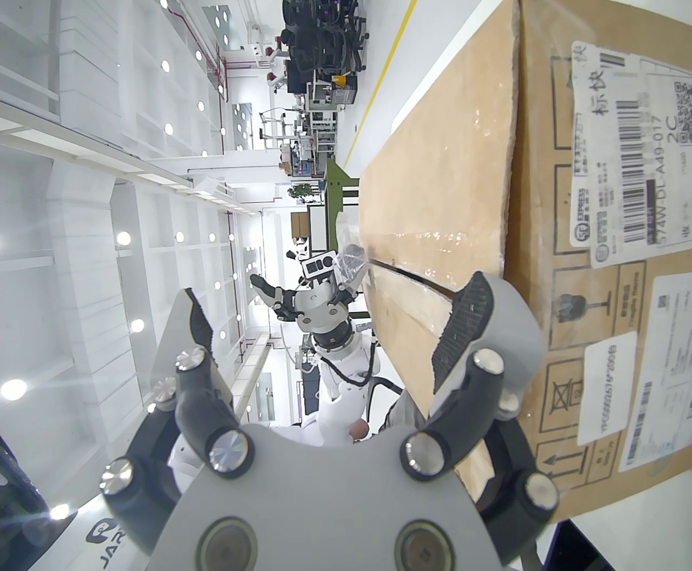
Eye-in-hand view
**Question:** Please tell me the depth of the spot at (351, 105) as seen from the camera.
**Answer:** The spot at (351, 105) sits about 4.110 metres away.

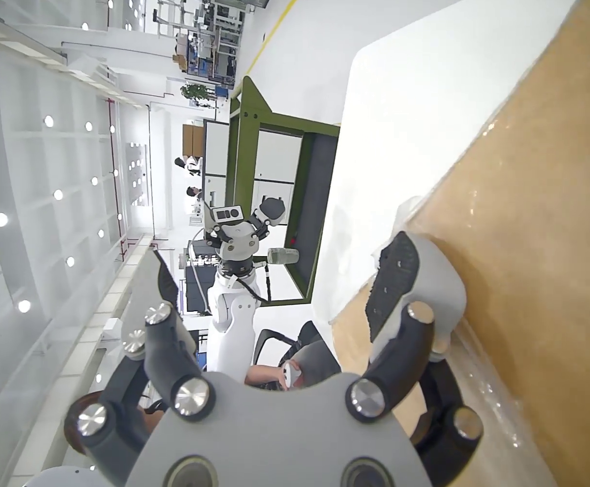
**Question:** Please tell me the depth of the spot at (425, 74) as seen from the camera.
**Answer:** The spot at (425, 74) sits about 0.269 metres away.

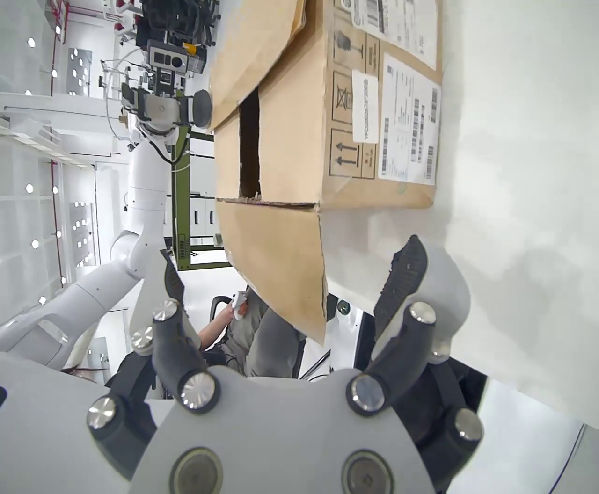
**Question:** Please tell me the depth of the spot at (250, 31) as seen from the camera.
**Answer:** The spot at (250, 31) sits about 0.213 metres away.

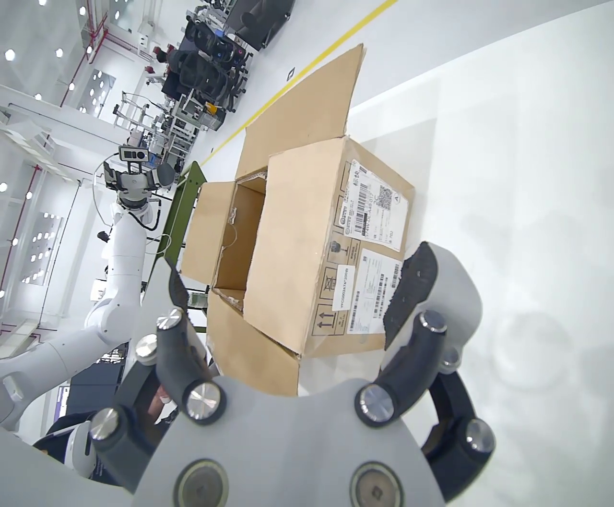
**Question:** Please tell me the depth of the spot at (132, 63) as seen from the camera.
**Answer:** The spot at (132, 63) sits about 5.488 metres away.

